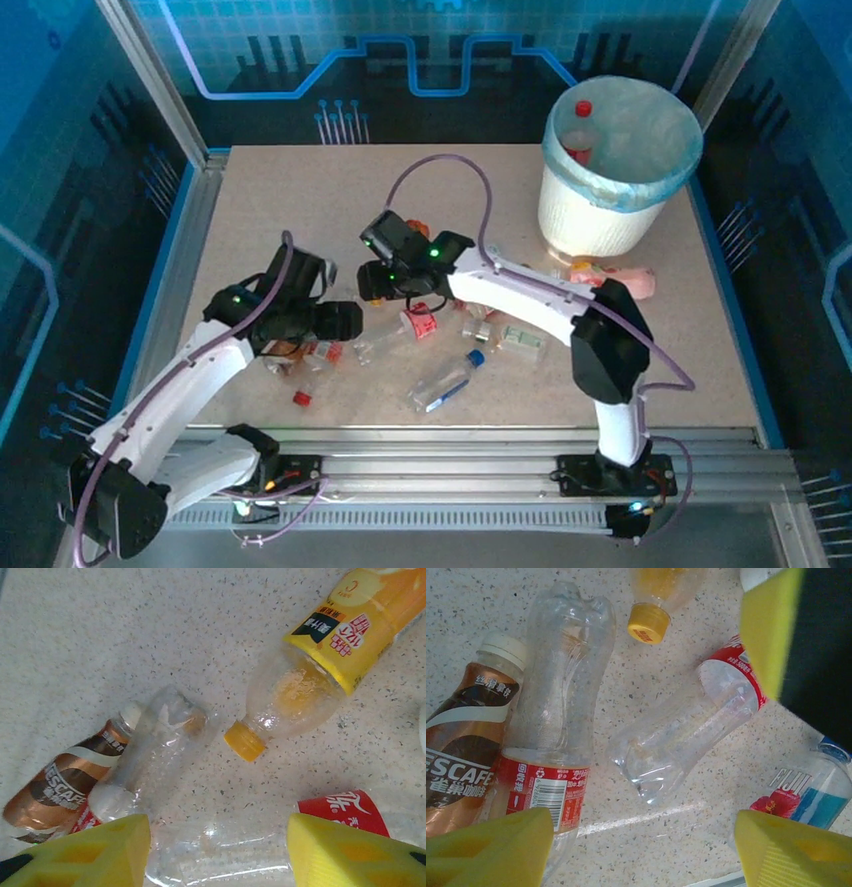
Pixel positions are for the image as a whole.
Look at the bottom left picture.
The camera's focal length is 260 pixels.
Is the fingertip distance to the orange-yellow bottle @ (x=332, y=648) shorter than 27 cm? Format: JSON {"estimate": true}
